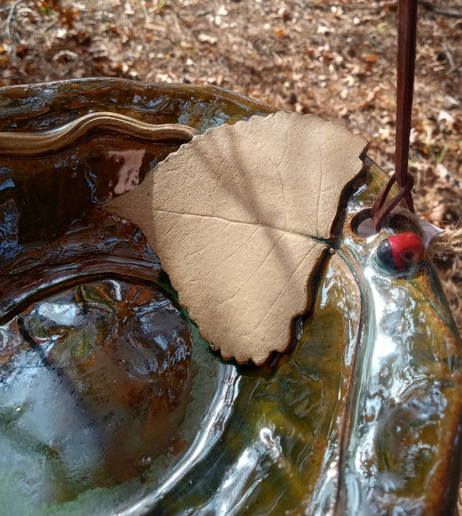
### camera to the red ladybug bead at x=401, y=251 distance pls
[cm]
18.9 cm

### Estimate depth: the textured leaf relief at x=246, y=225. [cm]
20.3 cm

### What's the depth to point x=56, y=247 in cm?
23.2 cm

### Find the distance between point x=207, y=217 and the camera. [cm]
20.5 cm

